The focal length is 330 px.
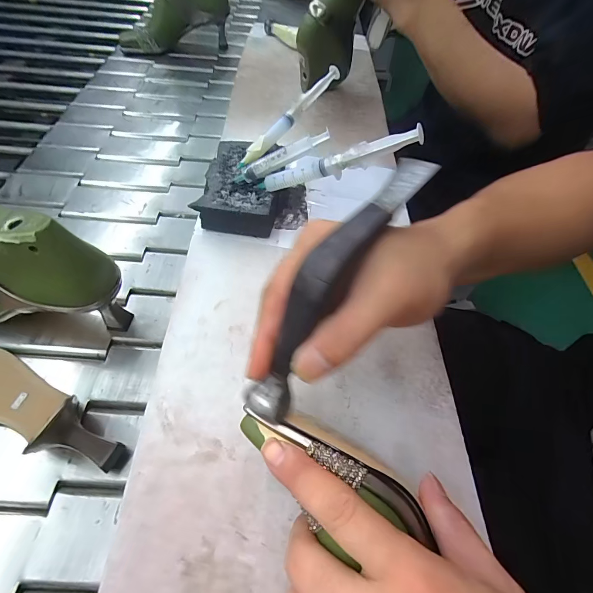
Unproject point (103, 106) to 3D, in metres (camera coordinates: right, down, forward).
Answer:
(-0.349, -0.345, 0.592)

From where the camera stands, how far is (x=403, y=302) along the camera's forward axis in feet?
0.551

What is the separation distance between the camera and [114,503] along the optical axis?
261mm

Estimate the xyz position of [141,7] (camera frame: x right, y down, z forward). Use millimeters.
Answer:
(-400, -747, 844)

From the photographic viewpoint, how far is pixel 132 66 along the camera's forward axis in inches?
27.59

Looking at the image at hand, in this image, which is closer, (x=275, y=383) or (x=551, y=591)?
(x=275, y=383)

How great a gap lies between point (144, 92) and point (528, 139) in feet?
2.171

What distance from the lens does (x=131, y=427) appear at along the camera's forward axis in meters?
0.293

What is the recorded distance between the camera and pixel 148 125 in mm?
557

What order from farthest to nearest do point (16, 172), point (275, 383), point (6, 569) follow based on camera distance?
1. point (16, 172)
2. point (6, 569)
3. point (275, 383)

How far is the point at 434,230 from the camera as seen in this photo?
0.204 m

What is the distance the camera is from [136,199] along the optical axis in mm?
453

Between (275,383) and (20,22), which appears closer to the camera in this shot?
(275,383)

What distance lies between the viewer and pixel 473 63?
1.426 feet

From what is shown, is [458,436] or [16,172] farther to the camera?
[16,172]

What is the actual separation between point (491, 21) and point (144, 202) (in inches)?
25.09

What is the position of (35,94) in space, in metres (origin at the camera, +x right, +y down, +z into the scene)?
(-0.483, -0.372, 0.602)

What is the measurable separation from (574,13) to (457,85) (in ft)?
0.516

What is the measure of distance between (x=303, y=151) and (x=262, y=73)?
366 mm

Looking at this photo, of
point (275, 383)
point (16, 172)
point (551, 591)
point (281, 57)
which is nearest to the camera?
point (275, 383)

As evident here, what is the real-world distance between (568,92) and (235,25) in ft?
2.631

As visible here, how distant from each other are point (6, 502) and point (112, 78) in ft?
2.368

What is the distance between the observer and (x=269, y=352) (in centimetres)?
17.9
